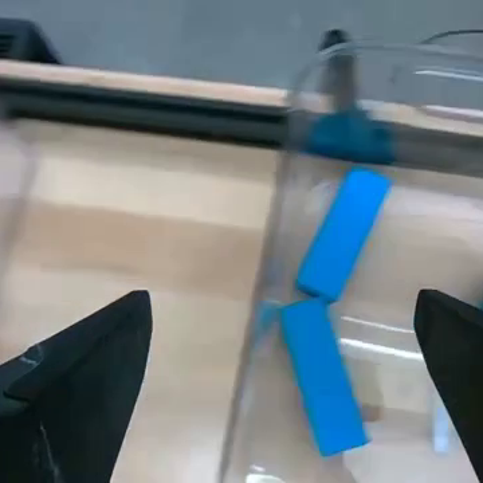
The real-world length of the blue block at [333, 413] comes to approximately 0.075 m.
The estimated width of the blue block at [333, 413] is 0.024 m.
